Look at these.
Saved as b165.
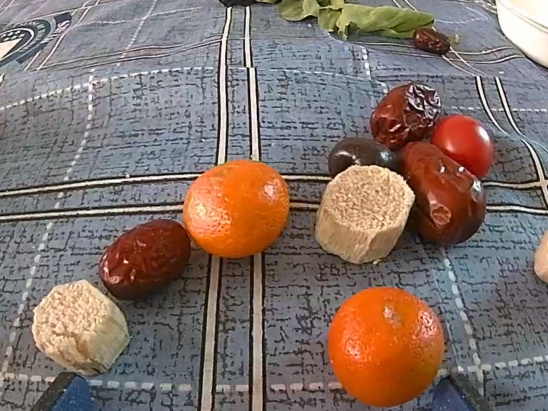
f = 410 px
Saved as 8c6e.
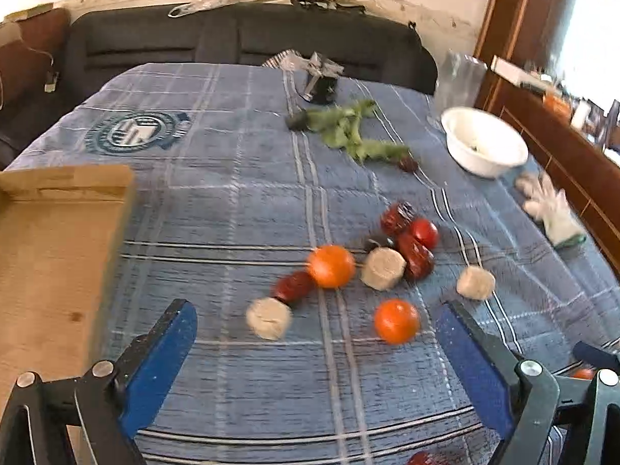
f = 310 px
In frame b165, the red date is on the left.
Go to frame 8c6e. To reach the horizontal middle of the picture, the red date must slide left.
